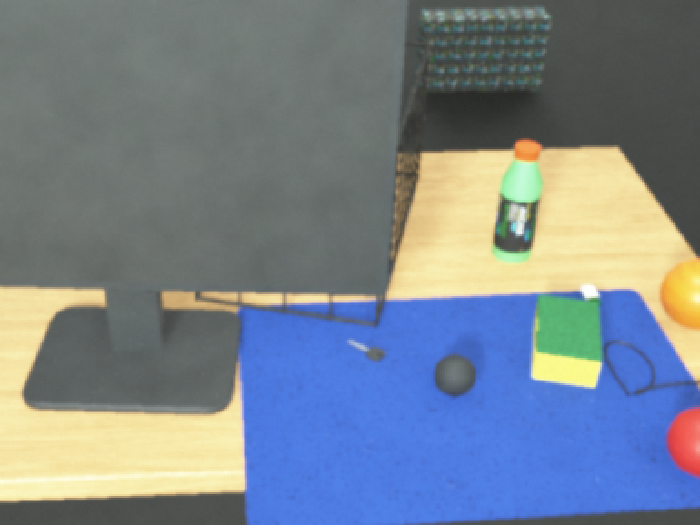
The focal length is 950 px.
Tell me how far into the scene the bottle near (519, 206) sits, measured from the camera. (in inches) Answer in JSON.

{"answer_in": 45.6}

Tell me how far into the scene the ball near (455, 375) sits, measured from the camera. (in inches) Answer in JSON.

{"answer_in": 38.0}

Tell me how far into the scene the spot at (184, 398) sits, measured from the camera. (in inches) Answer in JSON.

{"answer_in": 37.7}

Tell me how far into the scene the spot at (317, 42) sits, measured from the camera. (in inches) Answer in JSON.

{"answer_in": 32.1}

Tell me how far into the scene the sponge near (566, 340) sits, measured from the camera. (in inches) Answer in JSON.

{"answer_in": 39.9}

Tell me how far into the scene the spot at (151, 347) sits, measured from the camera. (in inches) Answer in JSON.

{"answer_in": 40.0}

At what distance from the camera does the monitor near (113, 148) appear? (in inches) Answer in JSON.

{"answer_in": 34.2}

